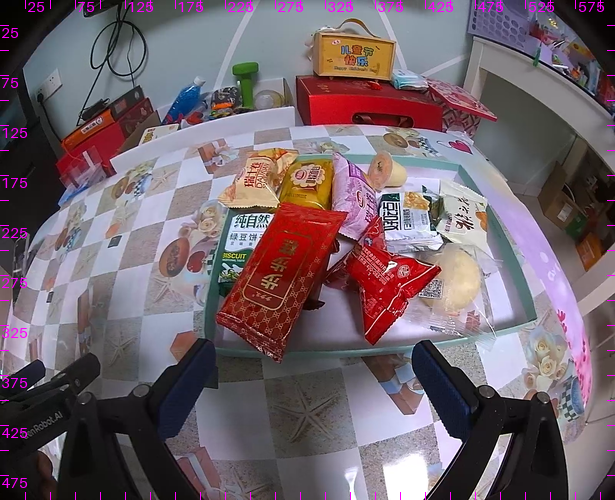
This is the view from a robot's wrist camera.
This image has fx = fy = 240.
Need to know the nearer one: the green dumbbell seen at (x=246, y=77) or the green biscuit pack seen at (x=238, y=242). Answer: the green biscuit pack
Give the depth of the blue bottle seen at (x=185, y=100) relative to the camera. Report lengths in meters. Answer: 0.445 m
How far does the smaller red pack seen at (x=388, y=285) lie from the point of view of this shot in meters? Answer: 0.148 m
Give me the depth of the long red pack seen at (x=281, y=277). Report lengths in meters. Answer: 0.162 m
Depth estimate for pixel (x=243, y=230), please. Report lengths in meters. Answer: 0.198 m
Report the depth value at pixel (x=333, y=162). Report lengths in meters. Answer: 0.237 m
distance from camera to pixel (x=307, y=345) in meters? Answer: 0.180 m
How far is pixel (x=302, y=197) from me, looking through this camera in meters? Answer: 0.208 m
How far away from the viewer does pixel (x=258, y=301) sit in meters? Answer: 0.156 m
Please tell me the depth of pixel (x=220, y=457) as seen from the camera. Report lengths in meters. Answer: 0.132 m
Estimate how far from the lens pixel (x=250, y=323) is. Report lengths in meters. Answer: 0.150 m
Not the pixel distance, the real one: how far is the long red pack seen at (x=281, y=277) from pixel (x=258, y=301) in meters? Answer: 0.023 m
